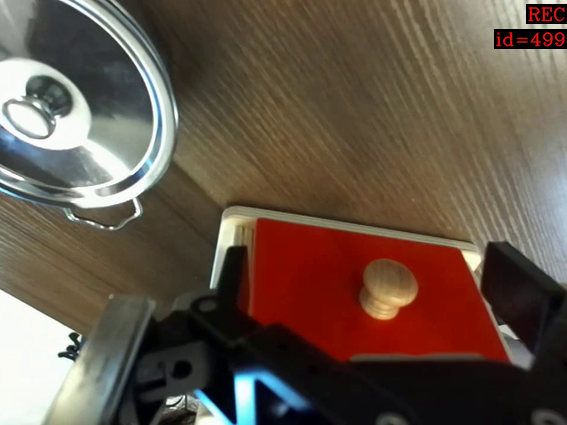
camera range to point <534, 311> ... 128 mm
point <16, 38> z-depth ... 145 mm
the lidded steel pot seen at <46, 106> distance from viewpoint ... 158 mm
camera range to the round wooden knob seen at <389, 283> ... 180 mm
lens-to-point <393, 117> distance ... 195 mm
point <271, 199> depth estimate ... 230 mm
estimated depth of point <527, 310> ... 131 mm
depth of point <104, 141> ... 170 mm
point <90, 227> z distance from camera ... 247 mm
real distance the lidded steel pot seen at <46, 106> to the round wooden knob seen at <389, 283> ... 148 mm
